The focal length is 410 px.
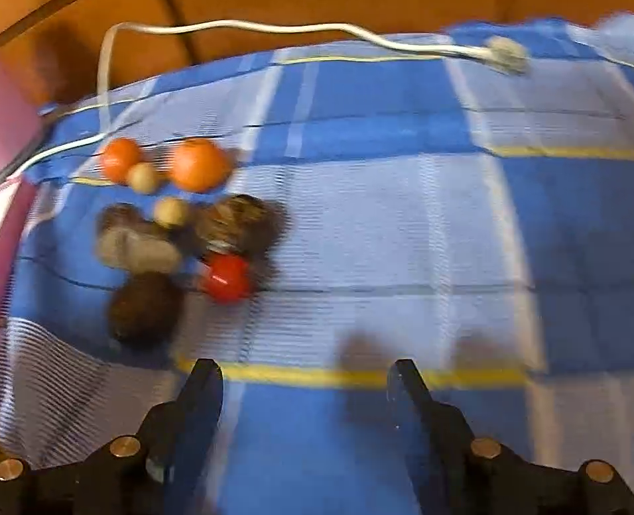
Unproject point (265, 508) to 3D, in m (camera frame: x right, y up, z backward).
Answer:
(-0.019, -0.098, -0.138)

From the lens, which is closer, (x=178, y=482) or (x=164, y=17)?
(x=178, y=482)

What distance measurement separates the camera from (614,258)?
0.582 feet

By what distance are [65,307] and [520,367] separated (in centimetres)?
25.7

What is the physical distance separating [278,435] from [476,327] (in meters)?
0.099

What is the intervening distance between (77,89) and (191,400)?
1.927 feet

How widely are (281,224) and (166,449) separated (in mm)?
179

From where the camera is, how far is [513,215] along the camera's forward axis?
21.0cm

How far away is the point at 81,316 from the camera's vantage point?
0.221 m

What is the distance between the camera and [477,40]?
0.352 m

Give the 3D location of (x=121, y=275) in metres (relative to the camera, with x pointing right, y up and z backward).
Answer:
(-0.125, -0.011, -0.239)

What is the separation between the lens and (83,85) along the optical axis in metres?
0.485

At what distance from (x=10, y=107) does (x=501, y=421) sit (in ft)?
1.783

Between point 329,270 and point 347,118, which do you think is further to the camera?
point 347,118

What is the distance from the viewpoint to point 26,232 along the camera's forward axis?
26.4 centimetres

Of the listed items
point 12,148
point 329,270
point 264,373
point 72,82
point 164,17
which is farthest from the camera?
point 72,82

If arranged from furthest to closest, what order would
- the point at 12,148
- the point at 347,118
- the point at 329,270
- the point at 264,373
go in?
the point at 12,148 → the point at 347,118 → the point at 329,270 → the point at 264,373

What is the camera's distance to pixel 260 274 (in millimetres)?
220

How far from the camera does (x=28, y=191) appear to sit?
0.306m

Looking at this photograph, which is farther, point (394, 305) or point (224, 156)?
point (224, 156)

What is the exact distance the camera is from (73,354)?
193 mm

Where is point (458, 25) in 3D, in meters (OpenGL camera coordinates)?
(0.160, 0.258, -0.383)

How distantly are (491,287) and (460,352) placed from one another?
39 millimetres
